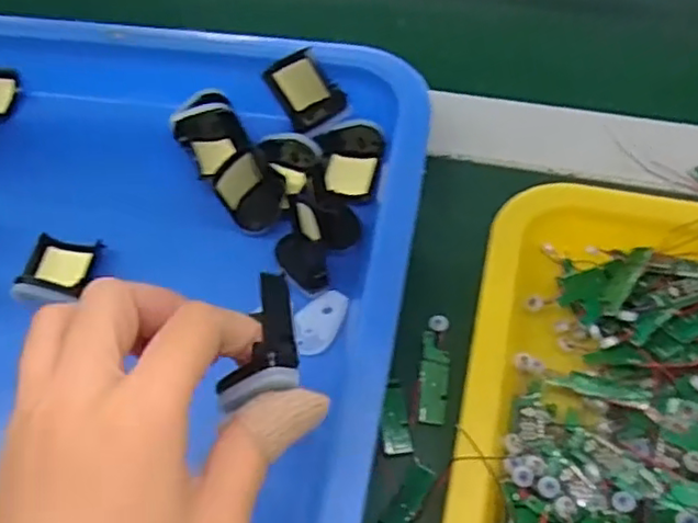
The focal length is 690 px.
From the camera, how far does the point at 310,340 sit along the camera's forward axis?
0.329 meters

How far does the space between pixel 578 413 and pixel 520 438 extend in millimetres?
32

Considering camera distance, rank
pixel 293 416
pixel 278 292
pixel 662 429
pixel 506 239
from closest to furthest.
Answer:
1. pixel 293 416
2. pixel 278 292
3. pixel 662 429
4. pixel 506 239

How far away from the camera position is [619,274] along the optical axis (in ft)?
1.062

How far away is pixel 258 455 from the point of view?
0.658 feet

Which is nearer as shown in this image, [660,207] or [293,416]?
[293,416]

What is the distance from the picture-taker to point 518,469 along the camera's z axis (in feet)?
0.920

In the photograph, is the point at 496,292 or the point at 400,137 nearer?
the point at 496,292

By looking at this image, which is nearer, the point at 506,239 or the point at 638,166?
the point at 506,239

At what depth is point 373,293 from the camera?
1.006 feet

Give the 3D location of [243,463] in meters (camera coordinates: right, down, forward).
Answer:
(-0.030, 0.057, 0.197)

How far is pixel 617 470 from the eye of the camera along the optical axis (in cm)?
27.6

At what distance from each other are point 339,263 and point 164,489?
18.5 centimetres

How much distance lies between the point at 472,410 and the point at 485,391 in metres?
0.010

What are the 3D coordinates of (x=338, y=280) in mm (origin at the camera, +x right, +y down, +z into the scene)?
(-5, 9, 342)

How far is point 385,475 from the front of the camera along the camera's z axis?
30.3cm

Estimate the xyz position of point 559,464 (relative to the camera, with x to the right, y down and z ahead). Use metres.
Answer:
(0.086, 0.083, 0.282)

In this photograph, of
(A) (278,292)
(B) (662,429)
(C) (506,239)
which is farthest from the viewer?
(C) (506,239)

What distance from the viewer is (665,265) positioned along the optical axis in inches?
12.66

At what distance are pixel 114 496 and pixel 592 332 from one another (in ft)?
0.733

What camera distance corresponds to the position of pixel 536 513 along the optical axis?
27.0 centimetres

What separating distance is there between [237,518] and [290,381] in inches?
1.74

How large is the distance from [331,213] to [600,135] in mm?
156
